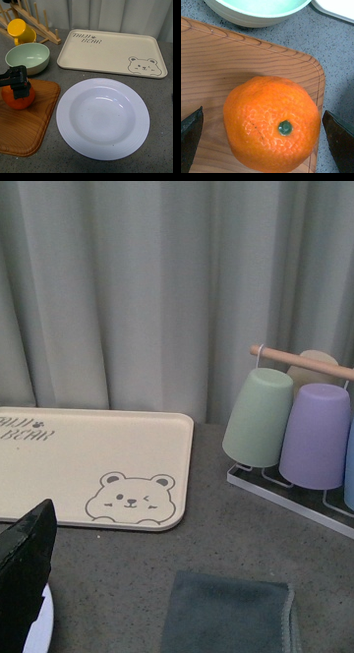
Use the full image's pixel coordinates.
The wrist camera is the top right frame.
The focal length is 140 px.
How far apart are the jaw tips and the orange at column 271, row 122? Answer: 2 cm
